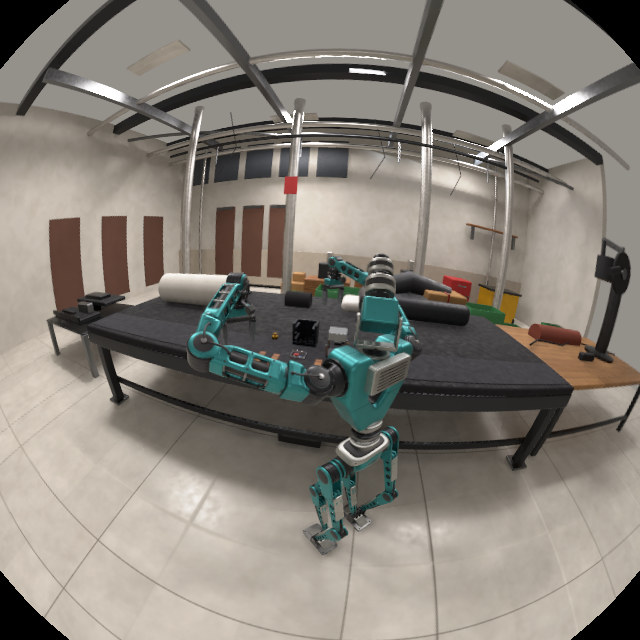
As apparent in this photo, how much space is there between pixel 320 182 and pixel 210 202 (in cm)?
373.2

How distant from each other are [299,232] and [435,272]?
13.807 ft

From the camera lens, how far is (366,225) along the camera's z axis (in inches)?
259.41

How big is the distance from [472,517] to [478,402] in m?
0.895

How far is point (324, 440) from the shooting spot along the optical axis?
5.293ft

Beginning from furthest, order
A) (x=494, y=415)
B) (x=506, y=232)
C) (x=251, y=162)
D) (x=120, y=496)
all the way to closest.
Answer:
(x=251, y=162) > (x=506, y=232) > (x=494, y=415) > (x=120, y=496)

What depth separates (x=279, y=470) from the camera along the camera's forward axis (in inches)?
61.54

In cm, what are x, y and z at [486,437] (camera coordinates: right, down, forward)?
(164.3, 116.0, 183.1)

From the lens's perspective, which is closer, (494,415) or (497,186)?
(494,415)

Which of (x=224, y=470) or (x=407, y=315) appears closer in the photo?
(x=224, y=470)

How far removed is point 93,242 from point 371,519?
7316 mm

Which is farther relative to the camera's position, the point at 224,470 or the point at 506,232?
the point at 506,232

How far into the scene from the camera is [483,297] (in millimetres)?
6056

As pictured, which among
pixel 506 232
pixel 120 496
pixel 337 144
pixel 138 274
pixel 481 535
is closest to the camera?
pixel 481 535

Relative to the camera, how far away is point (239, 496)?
1.291 meters

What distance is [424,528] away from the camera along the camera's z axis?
3.522ft

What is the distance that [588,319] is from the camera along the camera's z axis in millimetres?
3183

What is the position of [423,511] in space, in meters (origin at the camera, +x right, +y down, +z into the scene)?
(0.706, 1.306, 1.205)

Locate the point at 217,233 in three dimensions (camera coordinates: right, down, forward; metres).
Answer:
(-3.357, -2.833, 7.203)

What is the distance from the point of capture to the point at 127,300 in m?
5.442

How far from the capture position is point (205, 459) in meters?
1.542

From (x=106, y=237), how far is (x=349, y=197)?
6.827m

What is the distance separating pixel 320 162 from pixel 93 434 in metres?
7.662
